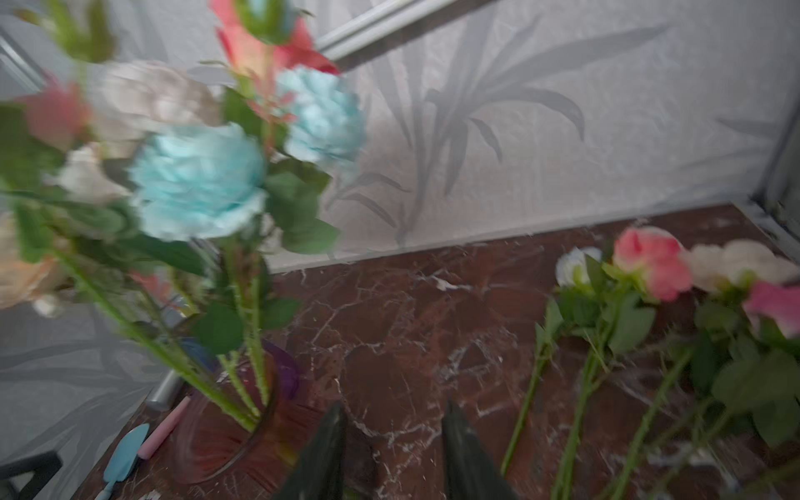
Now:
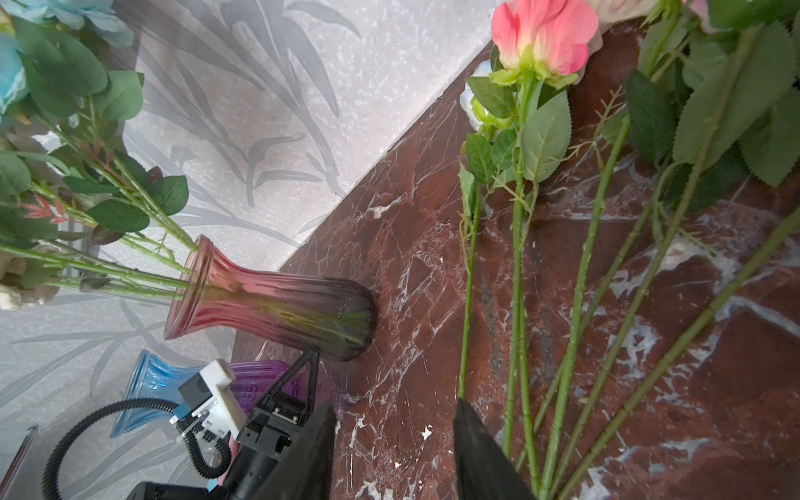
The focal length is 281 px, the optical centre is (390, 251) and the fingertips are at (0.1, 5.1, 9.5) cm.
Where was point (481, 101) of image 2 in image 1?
[589, 274]
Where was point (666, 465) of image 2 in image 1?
out of view
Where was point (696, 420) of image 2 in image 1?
out of view
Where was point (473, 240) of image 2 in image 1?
[542, 362]
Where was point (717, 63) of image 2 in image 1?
[753, 356]
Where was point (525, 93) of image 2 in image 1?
[622, 289]
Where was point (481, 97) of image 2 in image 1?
[590, 272]
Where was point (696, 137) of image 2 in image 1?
[731, 390]
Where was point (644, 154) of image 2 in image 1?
[693, 379]
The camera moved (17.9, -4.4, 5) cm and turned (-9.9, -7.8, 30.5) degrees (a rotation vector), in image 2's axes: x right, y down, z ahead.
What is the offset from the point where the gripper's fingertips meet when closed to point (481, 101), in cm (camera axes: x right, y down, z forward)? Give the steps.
Match in image 1: (589, 274)
Lens distortion: small
Corrected for the turn = (589, 274) rotated by (9.9, 7.8, -30.5) degrees = (628, 96)
Disparity in x = 628 − 481 = 147 px
Pixels from centre = 628 − 390 = 238 px
Depth = (focal length × move right − pixels from centre × move ahead) ÷ disparity = (281 × 17.9 − 238 × 5) ÷ 147 = (5029.9 − 1190) ÷ 147 = 3839.9 ÷ 147 = 26.1 cm
Right of the camera ≈ 8.4 cm
Down from the camera ≈ -13.1 cm
Offset = (right, down, depth) − fingertips = (8.4, -13.1, 26.1) − (0.1, 5.1, 9.5) = (8.3, -18.2, 16.6) cm
Is that point where the fingertips would close? no
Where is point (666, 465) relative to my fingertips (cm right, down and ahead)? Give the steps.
Match in image 1: out of view, so can't triangulate
Estimated depth ≈ 15.8 cm
Right of the camera ≈ 15.6 cm
Down from the camera ≈ 11.2 cm
Offset = (right, down, depth) − fingertips = (15.6, 11.2, 15.8) − (0.1, 5.1, 9.5) = (15.5, 6.1, 6.3) cm
Is that point where the fingertips would close? no
